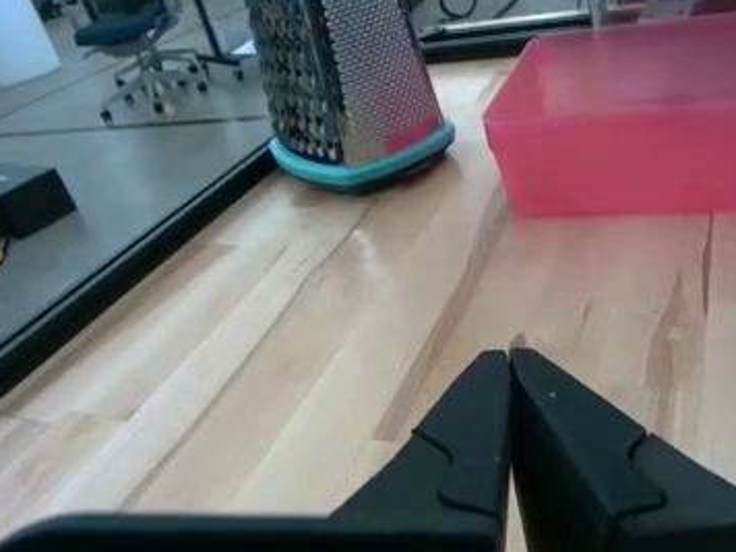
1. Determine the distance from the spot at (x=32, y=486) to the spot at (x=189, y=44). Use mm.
The distance is about 4779 mm.
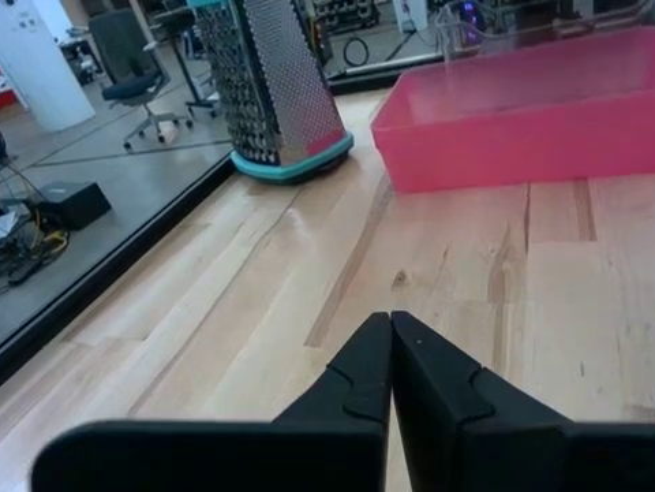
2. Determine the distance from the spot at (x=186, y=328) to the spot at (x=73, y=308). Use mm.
The distance is about 130 mm.
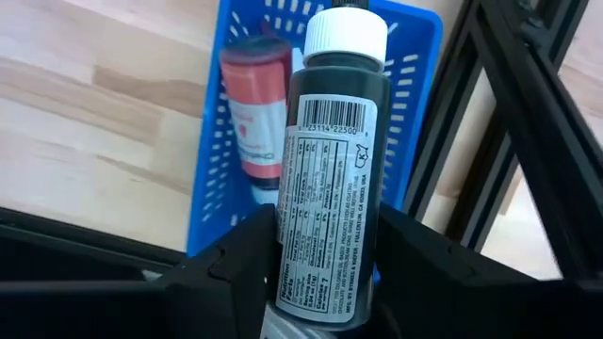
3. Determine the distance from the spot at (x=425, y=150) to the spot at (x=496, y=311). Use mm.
The distance is about 174 mm.
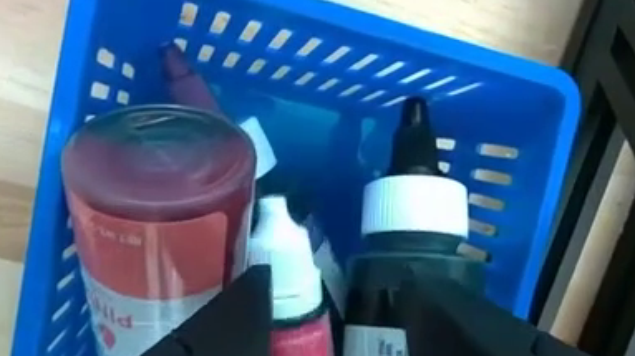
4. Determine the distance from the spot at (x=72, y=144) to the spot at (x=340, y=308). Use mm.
The distance is about 75 mm.
